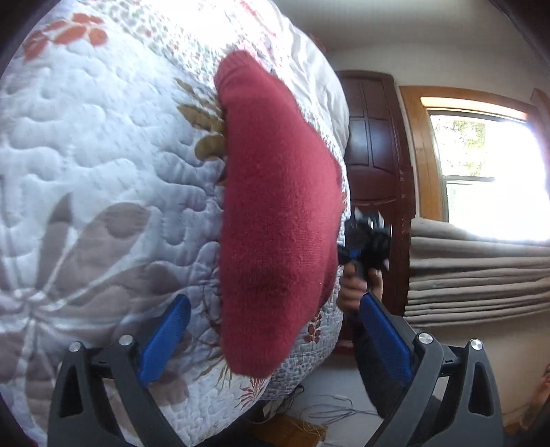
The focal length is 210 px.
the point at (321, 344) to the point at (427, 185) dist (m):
1.064
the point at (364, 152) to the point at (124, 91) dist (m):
1.207
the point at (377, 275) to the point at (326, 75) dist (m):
0.959
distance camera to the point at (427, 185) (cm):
97.5
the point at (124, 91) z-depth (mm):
80
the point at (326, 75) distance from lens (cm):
80.0
